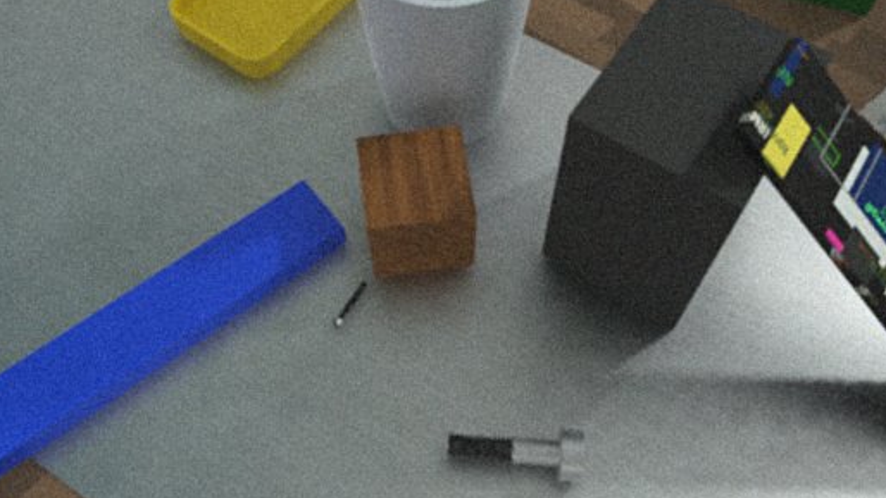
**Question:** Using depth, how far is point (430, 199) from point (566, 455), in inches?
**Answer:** around 4 inches

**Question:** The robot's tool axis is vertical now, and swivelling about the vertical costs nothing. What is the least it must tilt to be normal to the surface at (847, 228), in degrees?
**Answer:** around 38°

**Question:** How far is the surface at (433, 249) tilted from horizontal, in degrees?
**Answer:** around 90°

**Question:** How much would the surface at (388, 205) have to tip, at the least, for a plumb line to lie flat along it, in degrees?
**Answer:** around 90°

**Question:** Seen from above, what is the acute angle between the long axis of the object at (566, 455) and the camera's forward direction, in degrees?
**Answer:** around 84°

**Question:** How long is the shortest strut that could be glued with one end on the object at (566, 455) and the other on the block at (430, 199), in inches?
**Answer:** around 3 inches

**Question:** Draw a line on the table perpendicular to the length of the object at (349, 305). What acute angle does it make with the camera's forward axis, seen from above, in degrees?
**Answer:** around 59°

